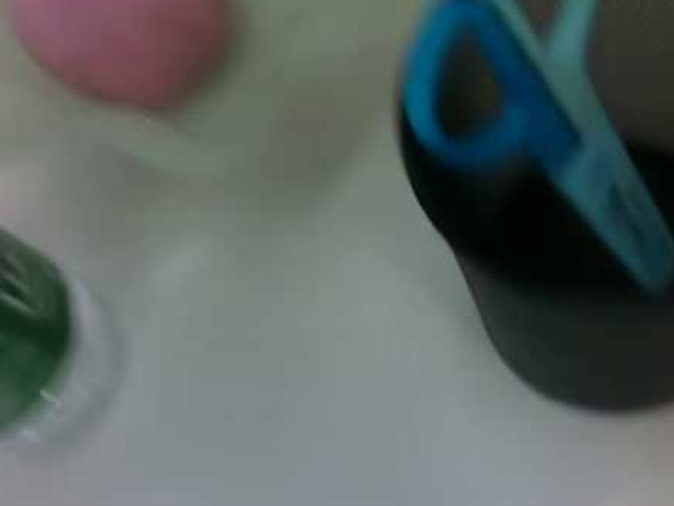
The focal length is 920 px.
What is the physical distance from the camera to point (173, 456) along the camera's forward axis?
0.929 feet

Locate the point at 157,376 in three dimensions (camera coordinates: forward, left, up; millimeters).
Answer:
(293, 56, -39)

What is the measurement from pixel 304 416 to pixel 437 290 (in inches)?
2.15

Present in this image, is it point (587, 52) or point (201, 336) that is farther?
point (201, 336)

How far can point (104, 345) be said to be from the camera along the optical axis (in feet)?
0.96

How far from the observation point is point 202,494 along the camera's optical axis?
0.28 meters

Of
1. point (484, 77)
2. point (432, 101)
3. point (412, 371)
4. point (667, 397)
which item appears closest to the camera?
point (432, 101)

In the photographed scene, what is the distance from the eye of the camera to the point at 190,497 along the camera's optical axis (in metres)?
0.28

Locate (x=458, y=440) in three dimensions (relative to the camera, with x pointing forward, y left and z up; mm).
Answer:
(260, -35, -53)

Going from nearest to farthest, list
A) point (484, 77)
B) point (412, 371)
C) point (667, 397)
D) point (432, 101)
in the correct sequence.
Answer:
point (432, 101), point (484, 77), point (667, 397), point (412, 371)

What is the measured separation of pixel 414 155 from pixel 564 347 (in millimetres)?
56

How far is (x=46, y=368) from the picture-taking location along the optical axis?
0.868 feet

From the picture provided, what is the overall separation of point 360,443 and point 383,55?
0.417ft

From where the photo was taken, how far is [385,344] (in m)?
0.28

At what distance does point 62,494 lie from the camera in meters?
0.29

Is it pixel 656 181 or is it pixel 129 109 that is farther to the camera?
pixel 129 109

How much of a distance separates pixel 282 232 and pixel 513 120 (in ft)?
0.41

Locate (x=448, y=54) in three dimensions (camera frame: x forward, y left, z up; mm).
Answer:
(180, -22, 38)

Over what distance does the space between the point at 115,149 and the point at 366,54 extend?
92 millimetres

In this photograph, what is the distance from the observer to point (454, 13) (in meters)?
0.17

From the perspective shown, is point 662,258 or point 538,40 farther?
point 662,258

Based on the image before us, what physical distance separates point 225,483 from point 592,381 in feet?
0.38

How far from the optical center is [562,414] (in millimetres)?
254
